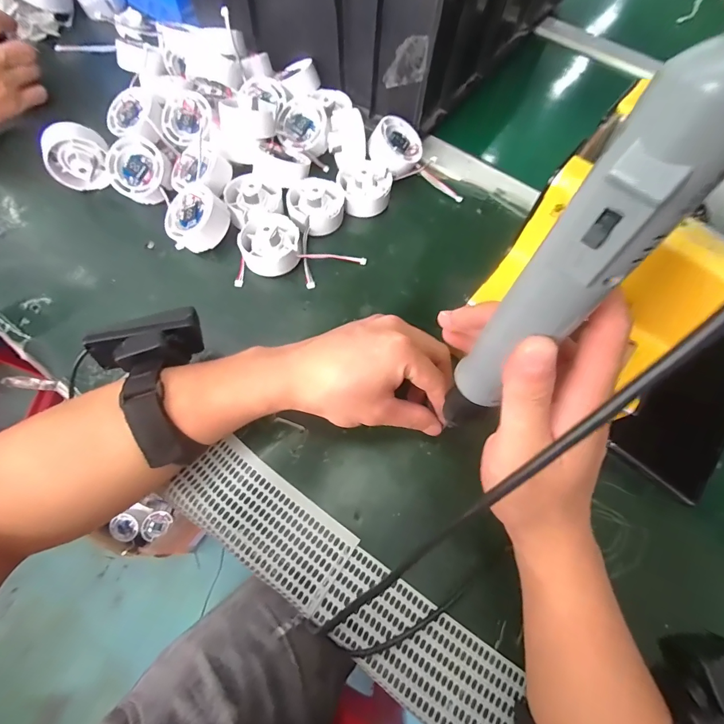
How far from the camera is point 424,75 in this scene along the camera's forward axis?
376 mm

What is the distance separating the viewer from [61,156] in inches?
14.16

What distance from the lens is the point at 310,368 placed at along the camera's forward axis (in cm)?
24.9

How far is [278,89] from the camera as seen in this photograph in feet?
1.335

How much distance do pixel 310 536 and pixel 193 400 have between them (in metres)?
0.123

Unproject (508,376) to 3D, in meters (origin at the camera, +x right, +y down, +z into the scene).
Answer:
(0.067, 0.006, 0.174)

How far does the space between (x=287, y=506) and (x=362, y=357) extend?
12.3cm

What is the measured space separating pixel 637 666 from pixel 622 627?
17mm

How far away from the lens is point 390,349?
24.0cm

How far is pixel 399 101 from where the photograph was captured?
411 mm

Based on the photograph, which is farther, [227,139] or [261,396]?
[227,139]

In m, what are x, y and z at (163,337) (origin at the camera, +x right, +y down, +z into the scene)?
(-0.136, -0.017, 0.261)

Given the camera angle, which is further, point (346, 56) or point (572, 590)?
point (346, 56)

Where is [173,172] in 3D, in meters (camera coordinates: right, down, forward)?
(-0.184, -0.186, 0.373)

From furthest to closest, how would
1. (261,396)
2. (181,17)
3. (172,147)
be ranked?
1. (181,17)
2. (172,147)
3. (261,396)

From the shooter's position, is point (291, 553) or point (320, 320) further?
point (320, 320)

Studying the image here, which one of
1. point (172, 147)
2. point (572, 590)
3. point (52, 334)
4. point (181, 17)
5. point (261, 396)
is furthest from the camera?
point (181, 17)

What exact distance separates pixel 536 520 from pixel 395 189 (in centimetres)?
35.1

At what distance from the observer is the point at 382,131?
1.267 ft

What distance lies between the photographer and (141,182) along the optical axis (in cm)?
37.0

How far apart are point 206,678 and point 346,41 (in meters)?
0.643

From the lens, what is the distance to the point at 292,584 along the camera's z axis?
252 millimetres

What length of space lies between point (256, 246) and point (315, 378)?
0.172 m
